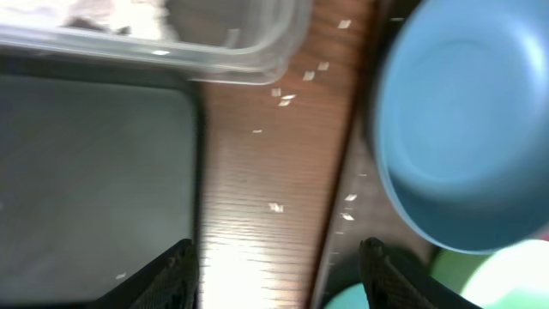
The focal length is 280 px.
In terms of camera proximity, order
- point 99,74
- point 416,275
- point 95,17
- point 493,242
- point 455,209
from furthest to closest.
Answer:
point 455,209 → point 493,242 → point 99,74 → point 95,17 → point 416,275

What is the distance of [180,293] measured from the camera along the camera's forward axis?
82 millimetres

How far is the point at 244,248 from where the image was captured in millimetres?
220

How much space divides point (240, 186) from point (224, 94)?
0.224 feet

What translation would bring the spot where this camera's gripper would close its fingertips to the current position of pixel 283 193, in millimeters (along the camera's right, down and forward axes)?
(6, -4, 123)

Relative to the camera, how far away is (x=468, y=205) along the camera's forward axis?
0.24 m

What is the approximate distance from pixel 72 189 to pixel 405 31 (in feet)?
0.78

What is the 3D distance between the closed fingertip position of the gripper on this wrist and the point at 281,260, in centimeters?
14.4

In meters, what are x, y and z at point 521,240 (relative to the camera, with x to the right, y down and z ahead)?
(0.185, 0.065, 0.209)

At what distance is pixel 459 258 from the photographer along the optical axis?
0.751 ft

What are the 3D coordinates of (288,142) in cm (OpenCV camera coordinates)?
(0.9, -0.9, 21.1)

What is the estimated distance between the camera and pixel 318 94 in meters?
0.21

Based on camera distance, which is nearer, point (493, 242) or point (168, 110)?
point (168, 110)

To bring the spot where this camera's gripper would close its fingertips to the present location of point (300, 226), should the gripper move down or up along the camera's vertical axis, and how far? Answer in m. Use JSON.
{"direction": "down", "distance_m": 0.024}

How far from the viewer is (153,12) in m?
0.15

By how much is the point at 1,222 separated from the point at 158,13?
6.61 inches

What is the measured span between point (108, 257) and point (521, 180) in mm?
335

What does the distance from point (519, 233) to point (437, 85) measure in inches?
5.18

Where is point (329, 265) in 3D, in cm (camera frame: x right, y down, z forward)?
(4.5, 9.4, 23.6)

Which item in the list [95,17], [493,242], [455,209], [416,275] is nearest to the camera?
[416,275]

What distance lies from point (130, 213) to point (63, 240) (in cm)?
4.7

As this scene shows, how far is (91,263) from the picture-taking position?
0.20m

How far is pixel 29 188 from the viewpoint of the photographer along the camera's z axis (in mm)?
178

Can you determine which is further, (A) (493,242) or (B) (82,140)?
(A) (493,242)

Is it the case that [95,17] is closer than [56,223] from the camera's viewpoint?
Yes

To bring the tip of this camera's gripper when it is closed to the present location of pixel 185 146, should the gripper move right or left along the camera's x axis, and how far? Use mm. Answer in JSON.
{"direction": "left", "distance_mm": 62}

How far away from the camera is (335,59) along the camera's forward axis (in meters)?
0.21
